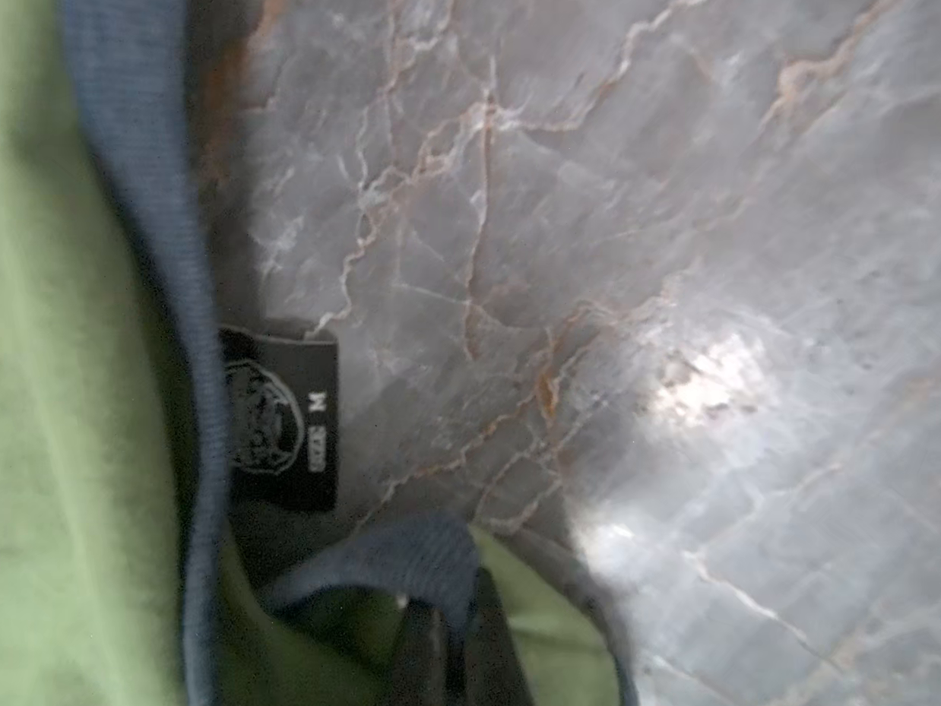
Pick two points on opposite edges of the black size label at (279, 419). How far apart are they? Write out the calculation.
Real span: about 3.7 cm
Edges: (279, 338), (279, 504)
Span in pixels = 504 - 338 = 166 px
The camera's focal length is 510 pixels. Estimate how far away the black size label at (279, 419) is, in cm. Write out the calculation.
Depth = focal length * real span / span in pixels = 510 * 3.7 / 166 = 11.4 cm
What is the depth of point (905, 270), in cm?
9.1
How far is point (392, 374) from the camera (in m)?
0.111
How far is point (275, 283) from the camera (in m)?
0.110
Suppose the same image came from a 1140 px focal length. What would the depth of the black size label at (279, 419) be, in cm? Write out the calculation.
Depth = focal length * real span / span in pixels = 1140 * 3.7 / 166 = 25.4 cm
